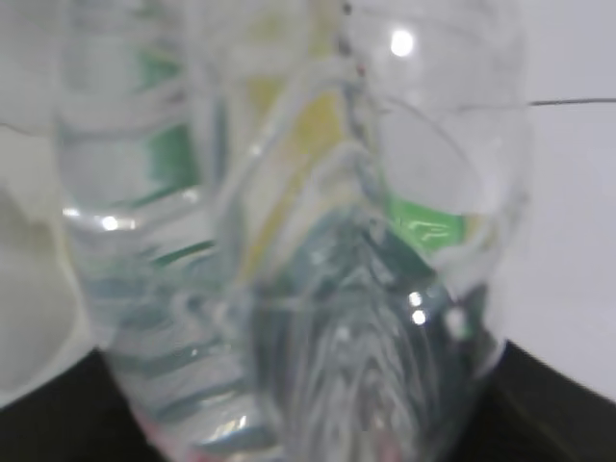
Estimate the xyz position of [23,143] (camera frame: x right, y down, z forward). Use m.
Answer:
(-0.137, -0.033, 0.228)

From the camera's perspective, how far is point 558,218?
12.66 inches

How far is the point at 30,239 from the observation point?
227 mm

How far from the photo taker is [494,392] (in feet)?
0.232

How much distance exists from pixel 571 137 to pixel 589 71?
48 mm

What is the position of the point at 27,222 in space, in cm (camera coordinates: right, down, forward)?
(-13.4, 0.4, 22.5)

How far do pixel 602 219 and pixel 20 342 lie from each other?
349 mm

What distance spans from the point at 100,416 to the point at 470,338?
63 millimetres

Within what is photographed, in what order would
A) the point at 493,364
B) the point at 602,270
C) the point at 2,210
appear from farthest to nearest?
the point at 602,270 → the point at 2,210 → the point at 493,364

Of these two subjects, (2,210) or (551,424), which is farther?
(2,210)

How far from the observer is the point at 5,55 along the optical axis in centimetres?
21.3

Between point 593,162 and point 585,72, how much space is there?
0.206ft

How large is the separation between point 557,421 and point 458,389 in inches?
0.71

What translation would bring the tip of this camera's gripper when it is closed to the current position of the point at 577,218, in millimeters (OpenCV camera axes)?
(180, -22, 198)

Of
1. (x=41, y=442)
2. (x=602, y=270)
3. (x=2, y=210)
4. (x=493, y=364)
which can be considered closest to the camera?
(x=41, y=442)

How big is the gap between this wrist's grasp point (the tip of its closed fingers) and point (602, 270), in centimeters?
27.4

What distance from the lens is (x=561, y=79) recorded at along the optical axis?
331mm

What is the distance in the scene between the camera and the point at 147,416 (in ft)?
0.239

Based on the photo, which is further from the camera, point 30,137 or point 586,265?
point 586,265

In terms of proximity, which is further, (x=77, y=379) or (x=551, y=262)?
(x=551, y=262)

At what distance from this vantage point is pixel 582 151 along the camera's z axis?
323mm

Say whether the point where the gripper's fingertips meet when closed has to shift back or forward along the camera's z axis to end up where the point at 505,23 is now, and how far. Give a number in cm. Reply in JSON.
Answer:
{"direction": "forward", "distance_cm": 21.4}

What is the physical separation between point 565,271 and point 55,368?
1.028 feet

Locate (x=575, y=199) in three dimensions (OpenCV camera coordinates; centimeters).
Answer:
(17.9, -0.9, 32.1)

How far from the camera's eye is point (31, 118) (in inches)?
9.02

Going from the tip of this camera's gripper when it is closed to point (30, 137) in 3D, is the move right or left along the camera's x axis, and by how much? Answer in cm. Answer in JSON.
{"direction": "left", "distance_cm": 13.5}

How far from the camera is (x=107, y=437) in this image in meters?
0.060
